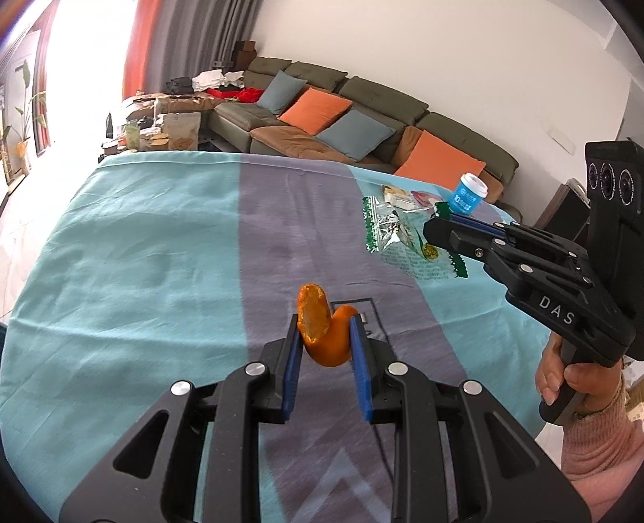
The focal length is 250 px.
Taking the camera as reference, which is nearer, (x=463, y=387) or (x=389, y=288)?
(x=463, y=387)

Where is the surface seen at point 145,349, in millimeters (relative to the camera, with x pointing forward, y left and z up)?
(109, 101, -51)

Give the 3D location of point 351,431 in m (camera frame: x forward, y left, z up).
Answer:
(0.116, -0.016, -0.097)

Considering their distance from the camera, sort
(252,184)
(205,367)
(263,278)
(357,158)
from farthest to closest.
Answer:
(357,158) > (252,184) > (263,278) > (205,367)

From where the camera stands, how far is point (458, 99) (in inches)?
47.04

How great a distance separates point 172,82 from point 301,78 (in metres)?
1.42

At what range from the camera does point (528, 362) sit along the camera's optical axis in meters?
0.20

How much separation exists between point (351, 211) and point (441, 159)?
114.8 cm

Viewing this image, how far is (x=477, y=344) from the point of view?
19.7cm

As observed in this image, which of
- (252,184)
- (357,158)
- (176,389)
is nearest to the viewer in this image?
(176,389)

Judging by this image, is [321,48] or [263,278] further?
[321,48]

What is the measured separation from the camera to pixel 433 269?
148mm

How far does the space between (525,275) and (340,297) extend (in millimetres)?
133

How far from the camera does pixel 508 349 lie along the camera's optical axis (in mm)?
202

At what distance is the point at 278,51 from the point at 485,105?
2303 mm

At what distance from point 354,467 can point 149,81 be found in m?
3.64

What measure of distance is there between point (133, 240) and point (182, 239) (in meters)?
0.04

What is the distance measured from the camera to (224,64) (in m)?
2.23

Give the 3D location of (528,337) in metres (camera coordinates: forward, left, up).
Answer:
(0.223, -0.261, -0.098)

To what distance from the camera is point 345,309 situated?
4.64 inches

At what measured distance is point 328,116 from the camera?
1.48m

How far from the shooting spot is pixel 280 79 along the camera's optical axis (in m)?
1.66

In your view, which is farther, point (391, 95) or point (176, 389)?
point (391, 95)
